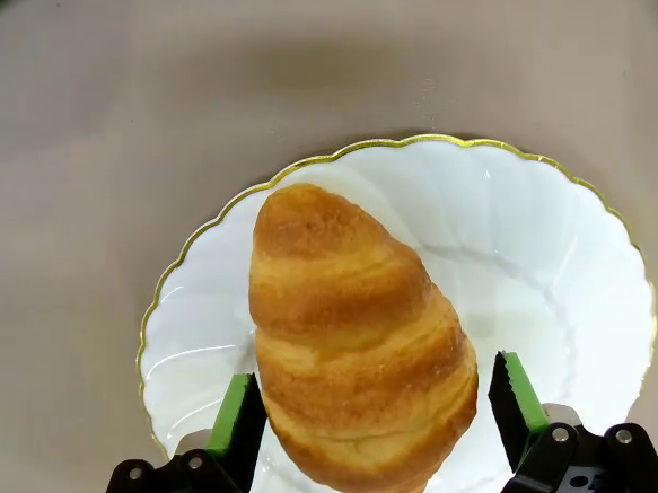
Determine whether the bread located at <359, 335> or the plate located at <568, 267> is closer to the camera.
=> The bread.
How far away does the surface at <192, 42> sit from the point where this was shot? (Unit: cm)
=> About 11.6 cm.
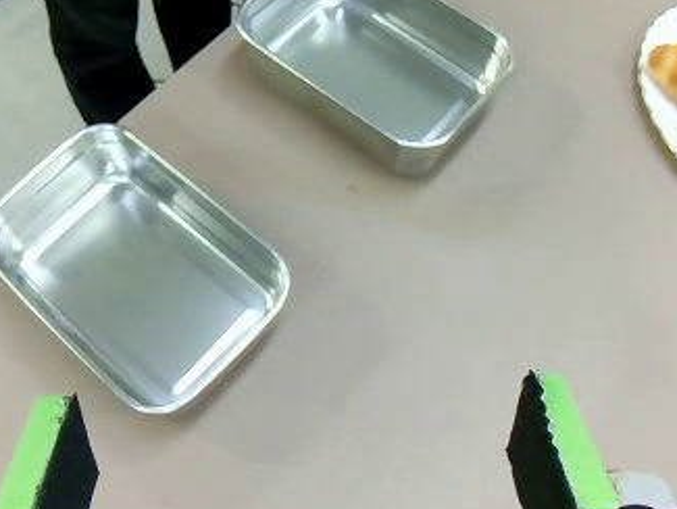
Determine whether the surface at <86, 288> or the surface at <407, 51> is closer to the camera.
=> The surface at <86, 288>.
How far away does the surface at <338, 207> sit from the point where this was shot? (Unit: cm)
=> About 53.1 cm.
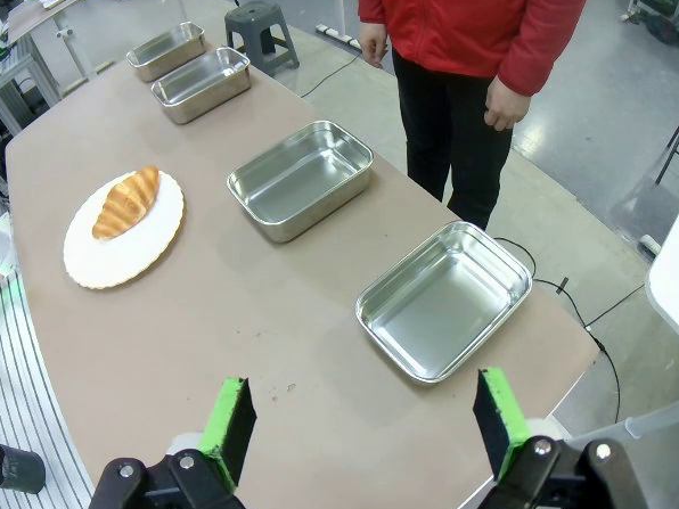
Determine whether the pan located at <444, 300> or the bread located at <127, 200> is closer to the camera.
=> The pan.
How far away does the surface at <263, 157> sit from the point where this was shot? (Unit: cm)
=> About 57.4 cm.
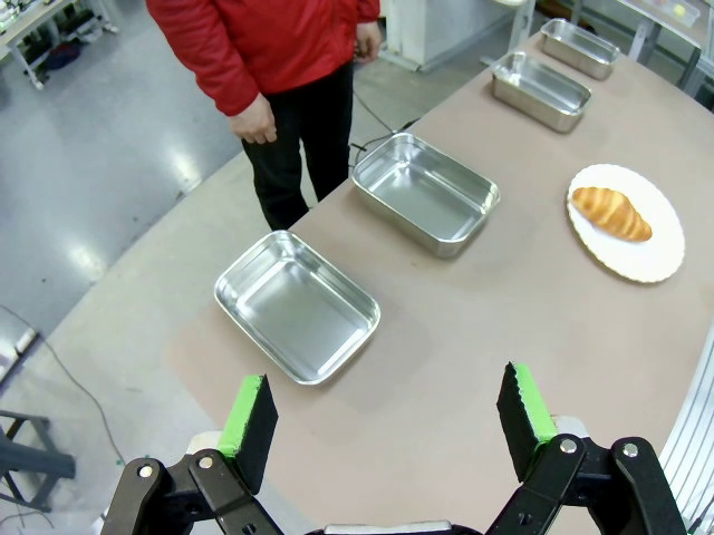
Determine whether the surface at <42, 460> or the croissant located at <613, 213> is closer to the camera.
=> The croissant located at <613, 213>.
How far away does the surface at <85, 278> sit from the point where this was shot? (Unit: cm)
=> About 162.7 cm.
